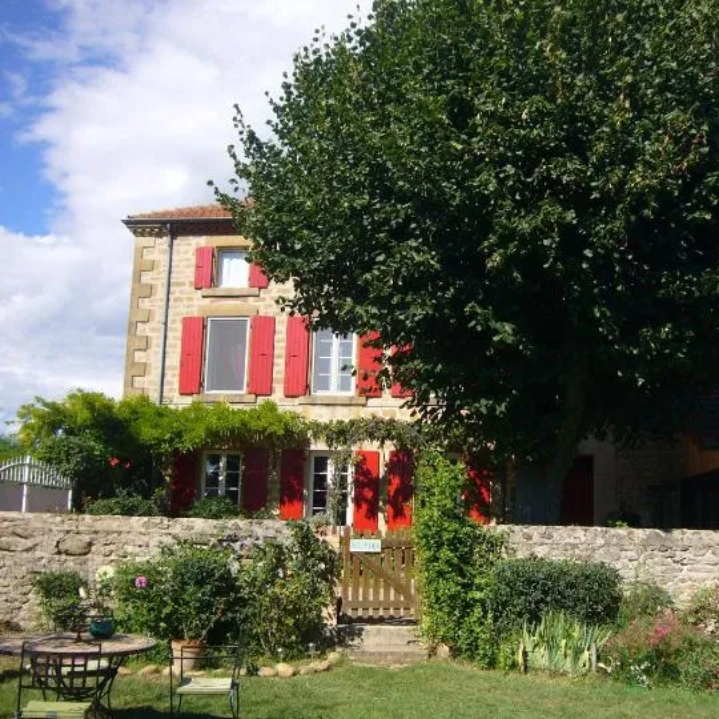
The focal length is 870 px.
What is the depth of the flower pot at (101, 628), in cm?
671.5
